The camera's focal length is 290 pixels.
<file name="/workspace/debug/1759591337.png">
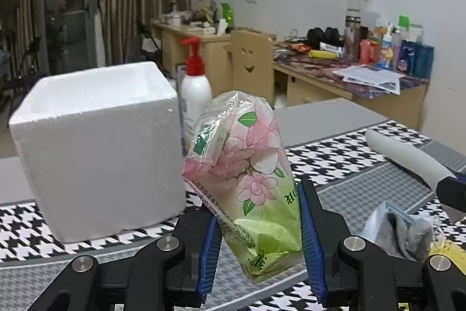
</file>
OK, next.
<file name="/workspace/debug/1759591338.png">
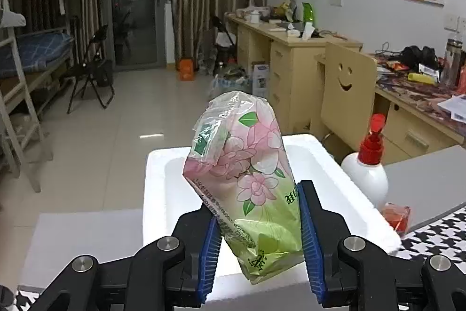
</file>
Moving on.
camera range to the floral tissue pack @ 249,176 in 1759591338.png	4.0 inches
